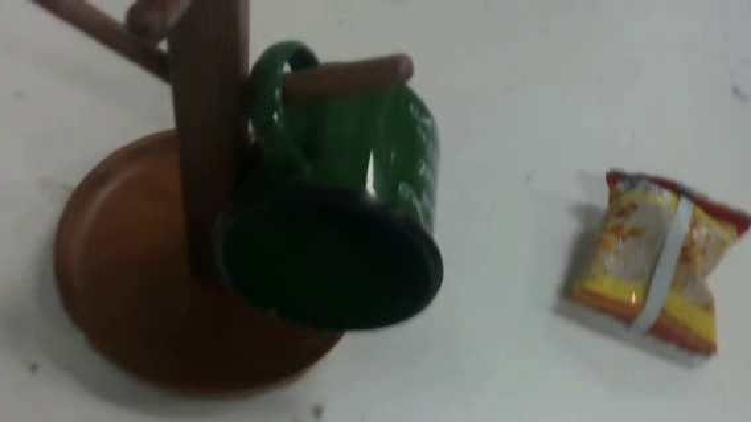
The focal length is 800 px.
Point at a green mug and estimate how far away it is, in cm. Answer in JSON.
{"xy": [328, 248], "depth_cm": 34.9}
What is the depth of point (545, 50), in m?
0.52
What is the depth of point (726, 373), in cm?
45.0
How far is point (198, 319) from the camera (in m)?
0.39
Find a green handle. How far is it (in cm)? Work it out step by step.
Position in the image: (267, 113)
Opposite edges: (277, 162), (286, 41)
Apparent span = √((286 − 277)² + (162 − 41)²) = 121 px
True span ≈ 4.5 cm
Depth = focal length × true span ÷ apparent span = 800 × 4.5 ÷ 121 = 29.8 cm
